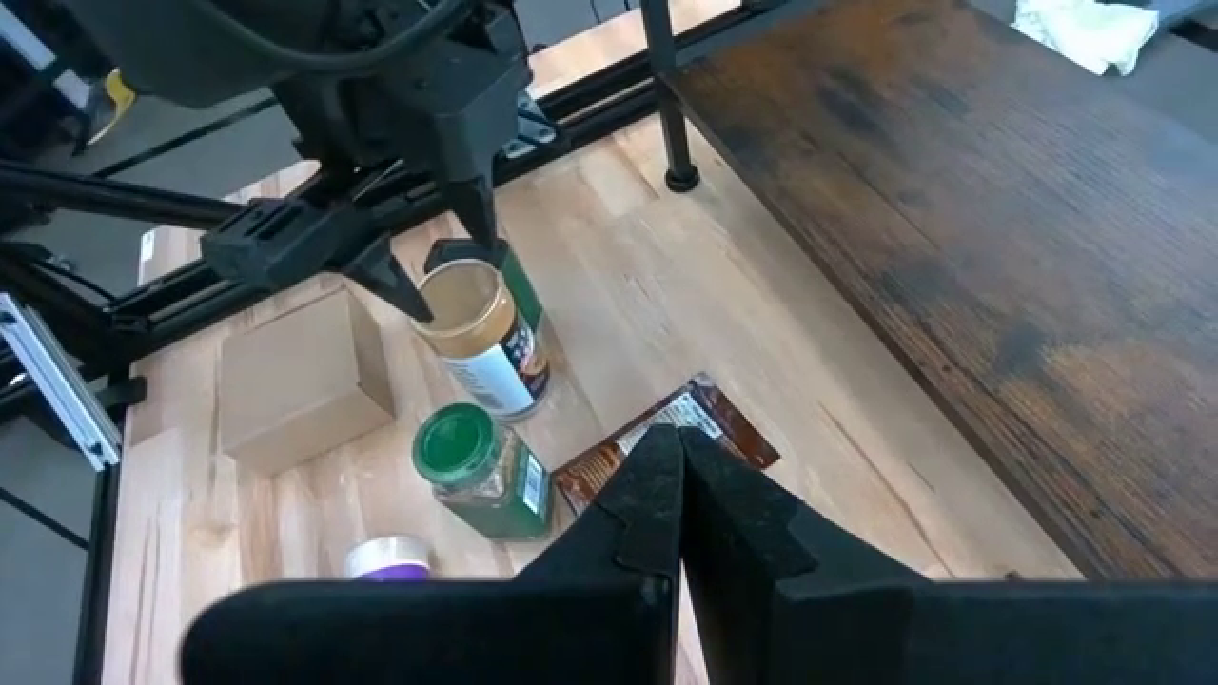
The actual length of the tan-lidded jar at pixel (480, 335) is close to 112 mm.
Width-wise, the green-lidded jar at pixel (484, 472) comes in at 51 mm.
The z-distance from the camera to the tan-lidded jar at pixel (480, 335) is 353 mm.
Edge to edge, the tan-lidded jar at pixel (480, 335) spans 52 mm.
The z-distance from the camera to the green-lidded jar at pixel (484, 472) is 307 mm.
